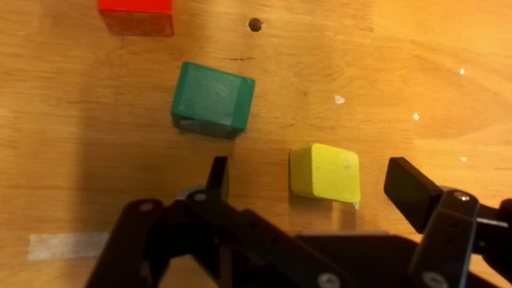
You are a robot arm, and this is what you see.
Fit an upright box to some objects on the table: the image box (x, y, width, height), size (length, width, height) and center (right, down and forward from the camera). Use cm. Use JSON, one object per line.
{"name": "green block", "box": [171, 62, 84, 77], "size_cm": [3.7, 3.0, 4.1], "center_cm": [-2.5, -2.0, 16.5]}
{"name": "yellow block", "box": [290, 144, 70, 59], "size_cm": [3.4, 2.9, 3.3], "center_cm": [4.0, 1.8, 18.0]}

